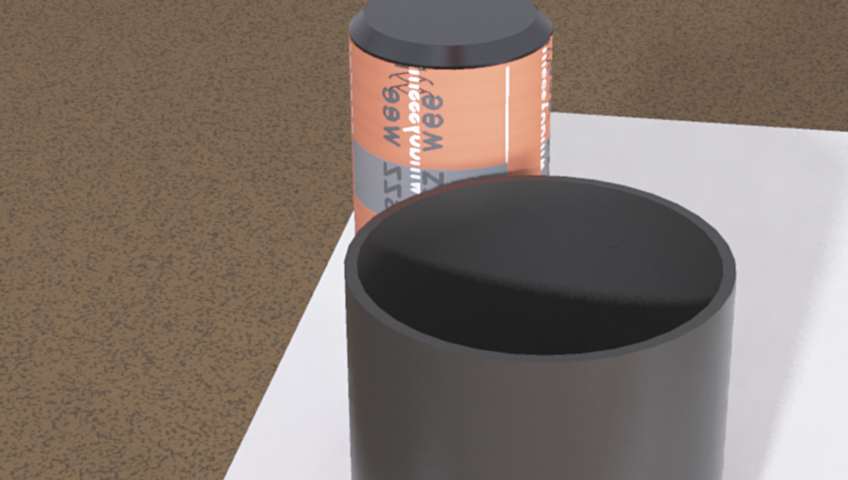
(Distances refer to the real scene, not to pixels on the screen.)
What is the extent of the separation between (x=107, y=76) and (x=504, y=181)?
114.7cm

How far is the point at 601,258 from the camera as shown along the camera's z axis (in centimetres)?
51.2

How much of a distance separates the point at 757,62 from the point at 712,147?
0.882m

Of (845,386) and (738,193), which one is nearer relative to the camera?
(845,386)

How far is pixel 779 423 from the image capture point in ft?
1.957

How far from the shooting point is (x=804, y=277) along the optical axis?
2.213 feet

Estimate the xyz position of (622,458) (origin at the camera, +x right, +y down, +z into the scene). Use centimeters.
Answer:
(4.4, 4.8, 44.4)

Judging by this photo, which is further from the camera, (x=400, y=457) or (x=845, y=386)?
(x=845, y=386)

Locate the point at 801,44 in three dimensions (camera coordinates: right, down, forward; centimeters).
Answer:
(30.9, -16.0, 165.7)

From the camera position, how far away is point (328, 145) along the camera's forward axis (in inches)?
58.90

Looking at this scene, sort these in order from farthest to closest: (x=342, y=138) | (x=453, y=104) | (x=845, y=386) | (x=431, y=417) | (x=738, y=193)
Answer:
(x=342, y=138) > (x=738, y=193) > (x=845, y=386) > (x=453, y=104) > (x=431, y=417)

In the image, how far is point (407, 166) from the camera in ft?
1.707

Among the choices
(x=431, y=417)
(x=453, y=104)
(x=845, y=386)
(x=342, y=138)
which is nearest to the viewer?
(x=431, y=417)

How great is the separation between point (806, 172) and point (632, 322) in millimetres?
249

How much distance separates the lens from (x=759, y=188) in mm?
733

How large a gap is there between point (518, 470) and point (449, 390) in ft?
0.078

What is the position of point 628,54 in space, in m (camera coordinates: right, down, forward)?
(0.166, -0.150, 1.643)

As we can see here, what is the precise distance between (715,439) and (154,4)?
4.407 feet

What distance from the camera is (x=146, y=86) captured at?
159.6 centimetres

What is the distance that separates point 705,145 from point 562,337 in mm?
257

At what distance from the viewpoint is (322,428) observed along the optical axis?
0.597 m

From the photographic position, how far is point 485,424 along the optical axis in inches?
17.29
